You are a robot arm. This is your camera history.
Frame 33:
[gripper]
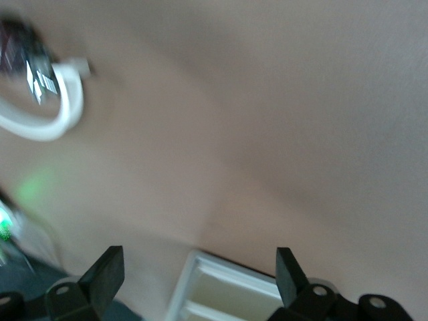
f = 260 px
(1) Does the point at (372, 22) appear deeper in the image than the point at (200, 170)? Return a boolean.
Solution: False
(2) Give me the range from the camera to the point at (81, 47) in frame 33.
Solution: About 10.4 inches.
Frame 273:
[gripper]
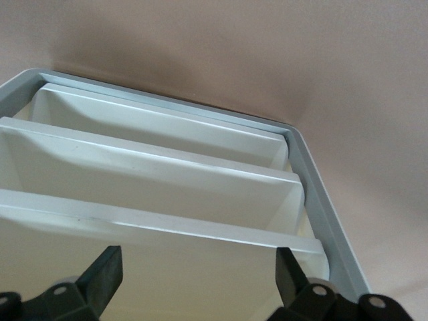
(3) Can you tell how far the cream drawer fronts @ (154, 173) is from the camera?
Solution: About 8.8 inches.
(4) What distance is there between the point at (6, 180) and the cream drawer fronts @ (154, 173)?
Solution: About 4.7 inches.
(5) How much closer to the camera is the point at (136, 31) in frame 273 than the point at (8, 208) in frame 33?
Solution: 10.9 inches.
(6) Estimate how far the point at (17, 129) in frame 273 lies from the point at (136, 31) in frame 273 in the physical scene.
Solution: About 5.1 inches.
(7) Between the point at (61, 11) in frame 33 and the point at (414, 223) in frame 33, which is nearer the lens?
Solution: The point at (61, 11) in frame 33.
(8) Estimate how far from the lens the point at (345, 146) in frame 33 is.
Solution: About 10.3 inches.
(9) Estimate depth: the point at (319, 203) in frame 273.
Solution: About 8.1 inches.
